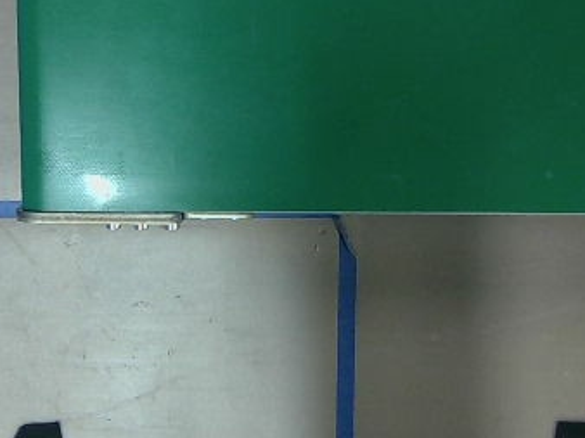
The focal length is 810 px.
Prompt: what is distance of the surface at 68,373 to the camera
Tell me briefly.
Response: I'd say 48.3 centimetres.

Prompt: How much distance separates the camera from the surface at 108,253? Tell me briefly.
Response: I'd estimate 47.0 centimetres.

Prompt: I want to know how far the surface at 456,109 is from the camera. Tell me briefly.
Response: 39.2 centimetres.

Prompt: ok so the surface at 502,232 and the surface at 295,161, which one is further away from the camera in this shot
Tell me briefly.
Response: Looks like the surface at 502,232.

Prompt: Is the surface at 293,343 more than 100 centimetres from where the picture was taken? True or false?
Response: false

